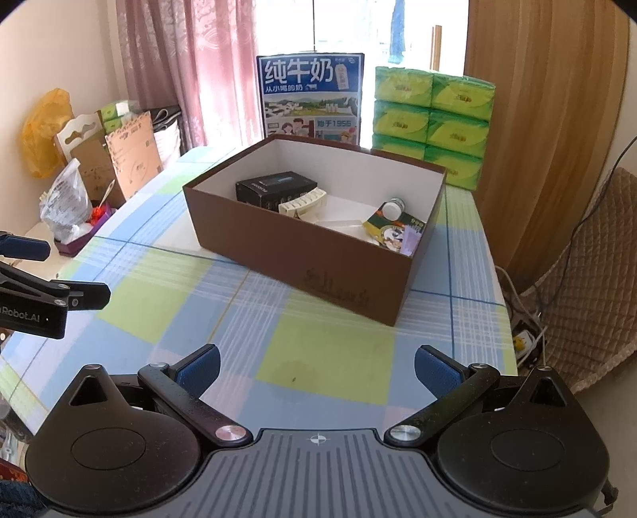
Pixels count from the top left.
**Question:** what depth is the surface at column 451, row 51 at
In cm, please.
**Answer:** 61.8 cm

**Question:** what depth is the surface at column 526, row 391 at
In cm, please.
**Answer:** 6.3 cm

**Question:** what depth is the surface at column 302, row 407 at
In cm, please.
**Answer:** 29.7 cm

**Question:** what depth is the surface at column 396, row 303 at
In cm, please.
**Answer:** 33.7 cm

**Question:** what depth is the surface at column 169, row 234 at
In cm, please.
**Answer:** 52.6 cm

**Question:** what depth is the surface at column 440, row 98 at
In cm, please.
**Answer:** 51.4 cm

